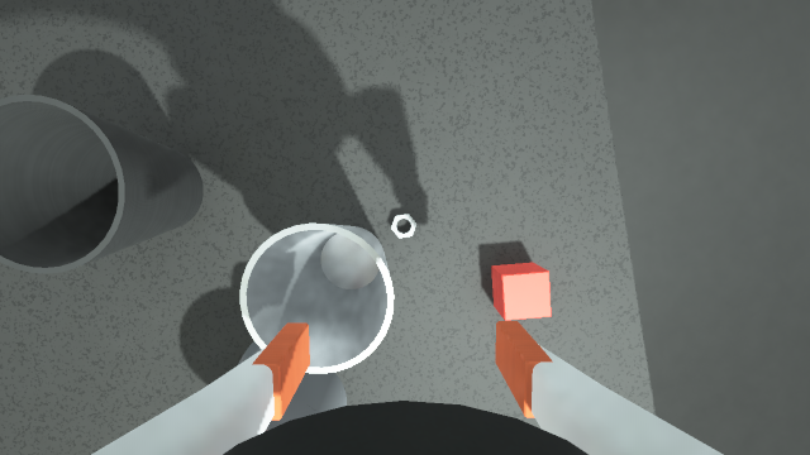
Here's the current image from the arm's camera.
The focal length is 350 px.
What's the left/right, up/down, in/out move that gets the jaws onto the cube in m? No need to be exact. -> 0.08 m right; 0.00 m up; 0.07 m forward.
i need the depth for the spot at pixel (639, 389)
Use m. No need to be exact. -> 0.27 m.
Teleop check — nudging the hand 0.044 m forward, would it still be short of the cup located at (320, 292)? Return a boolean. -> True
